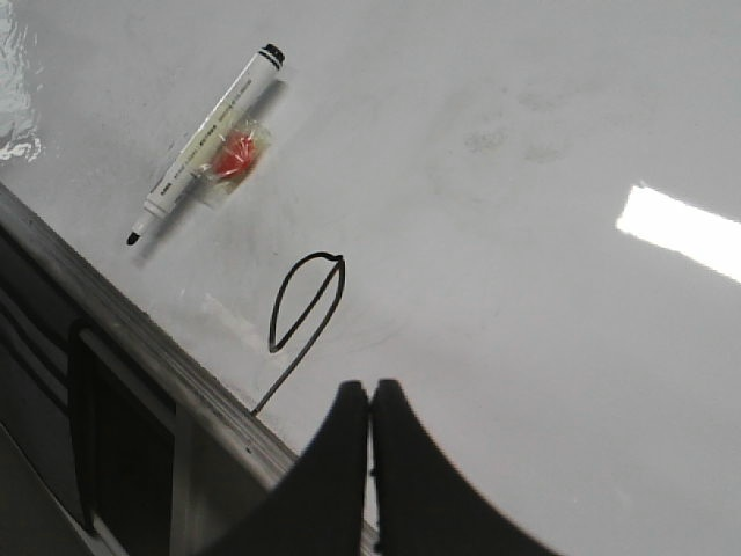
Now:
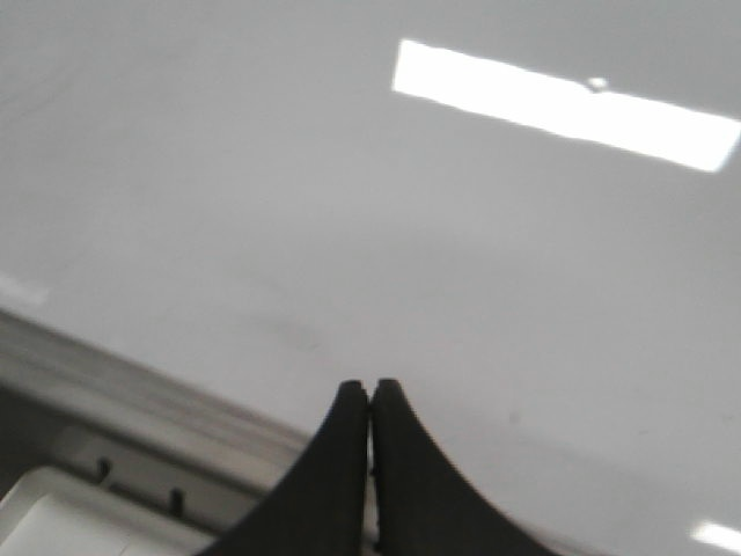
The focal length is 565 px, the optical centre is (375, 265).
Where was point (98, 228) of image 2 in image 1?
hidden
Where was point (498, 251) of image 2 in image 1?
out of view
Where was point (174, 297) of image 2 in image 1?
hidden
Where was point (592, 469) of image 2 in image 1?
out of view
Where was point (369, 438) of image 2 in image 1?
on the gripper
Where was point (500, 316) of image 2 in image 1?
out of view
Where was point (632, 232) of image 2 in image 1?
out of view
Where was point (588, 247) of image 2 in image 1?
out of view
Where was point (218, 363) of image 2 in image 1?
out of view
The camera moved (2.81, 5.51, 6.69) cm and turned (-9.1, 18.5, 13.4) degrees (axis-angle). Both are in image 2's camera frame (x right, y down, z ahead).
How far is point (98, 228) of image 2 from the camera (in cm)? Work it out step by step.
Same point in image 1: hidden, so can't triangulate
Estimated depth: about 18.4 cm
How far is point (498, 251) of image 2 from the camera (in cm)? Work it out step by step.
Same point in image 1: out of view, so can't triangulate
Estimated depth: about 17.2 cm
